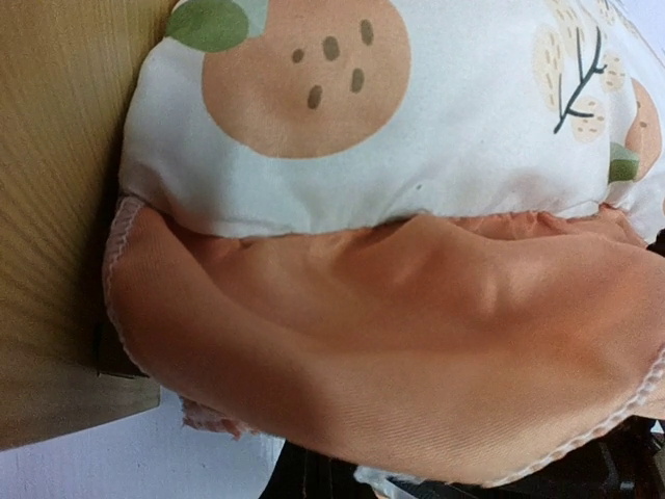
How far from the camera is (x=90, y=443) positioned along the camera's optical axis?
0.368 ft

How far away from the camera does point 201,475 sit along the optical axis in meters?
0.12

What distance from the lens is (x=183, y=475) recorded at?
0.12 meters

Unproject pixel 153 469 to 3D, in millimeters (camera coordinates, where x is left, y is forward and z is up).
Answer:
(72, 118, -96)

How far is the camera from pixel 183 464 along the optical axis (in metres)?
0.12

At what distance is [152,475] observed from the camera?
11.6 cm

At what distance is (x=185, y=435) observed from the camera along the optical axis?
12.9 centimetres

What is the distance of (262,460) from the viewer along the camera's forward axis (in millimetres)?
135

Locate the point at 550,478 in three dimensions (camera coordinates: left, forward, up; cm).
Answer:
(-7.0, 7.7, -7.3)

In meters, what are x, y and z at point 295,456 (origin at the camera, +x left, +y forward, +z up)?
(0.006, 0.068, -0.047)

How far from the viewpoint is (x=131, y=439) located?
12.0 cm

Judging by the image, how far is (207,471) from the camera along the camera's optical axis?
0.12 m
